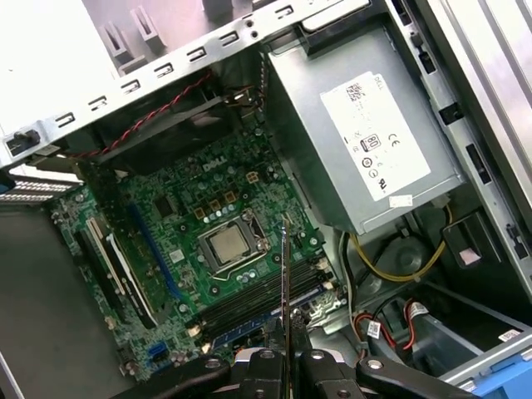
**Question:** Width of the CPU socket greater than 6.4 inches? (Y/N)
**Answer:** N

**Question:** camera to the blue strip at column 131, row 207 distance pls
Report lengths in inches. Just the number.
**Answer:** 13.6

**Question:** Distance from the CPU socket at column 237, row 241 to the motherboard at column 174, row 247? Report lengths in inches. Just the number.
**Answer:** 2.7

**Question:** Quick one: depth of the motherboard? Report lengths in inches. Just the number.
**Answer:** 13.9

